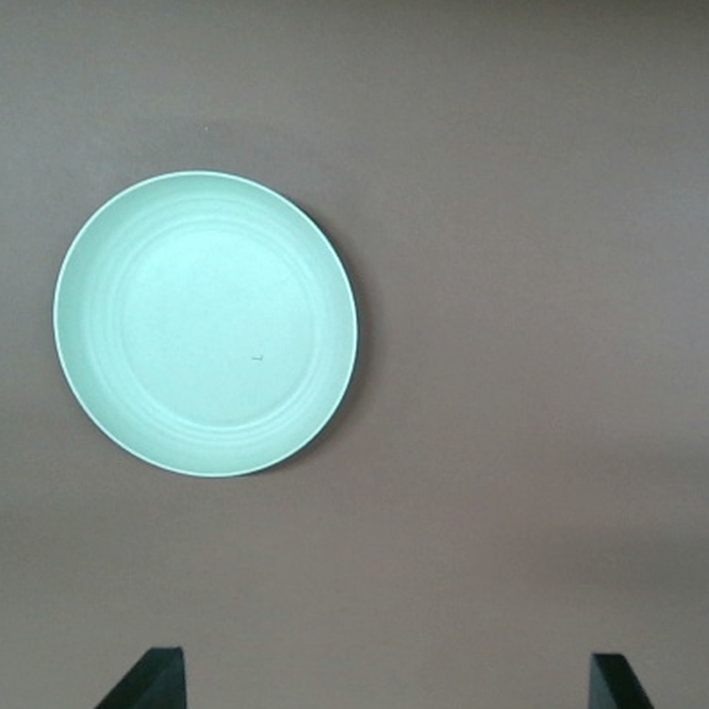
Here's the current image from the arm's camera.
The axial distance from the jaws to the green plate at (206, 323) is 38.2 cm.
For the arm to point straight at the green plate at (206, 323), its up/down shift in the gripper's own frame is 8.8 cm up.
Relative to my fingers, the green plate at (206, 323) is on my left.
